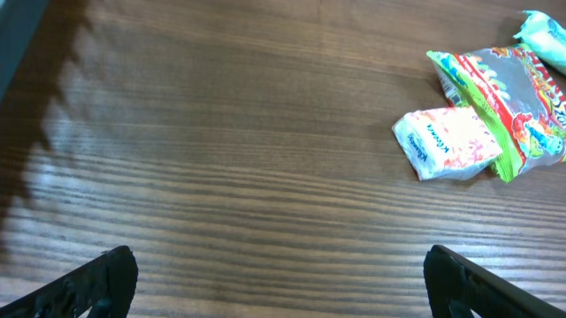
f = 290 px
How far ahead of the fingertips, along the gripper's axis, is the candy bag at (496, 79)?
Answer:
Looks like 18.9 cm.
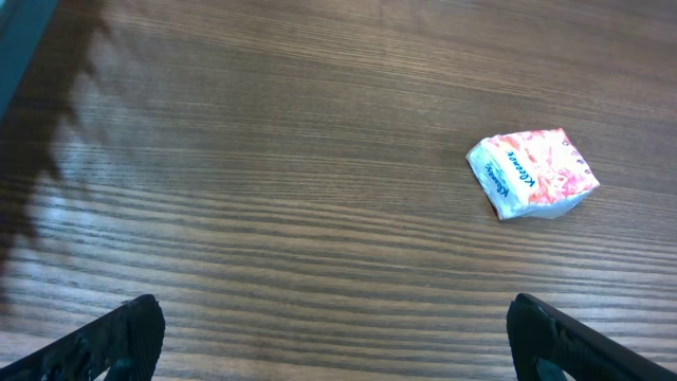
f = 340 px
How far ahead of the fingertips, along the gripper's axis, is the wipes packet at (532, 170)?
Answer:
Looks like 13.8 cm.
